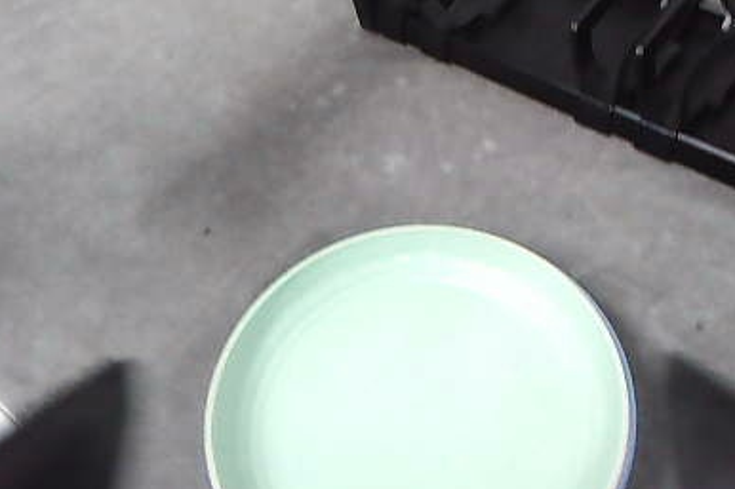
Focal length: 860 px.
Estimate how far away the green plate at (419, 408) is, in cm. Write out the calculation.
Actual size ≈ 20.8 cm
Edge pixels: (206, 427), (633, 427)
Size in the image = 633 − 206 = 427 px
Distance = focal length × actual size ÷ size in the image = 860 × 20.8 ÷ 427 = 41.9 cm
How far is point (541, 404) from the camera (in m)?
0.431
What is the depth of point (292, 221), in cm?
54.5
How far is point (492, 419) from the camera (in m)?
0.432
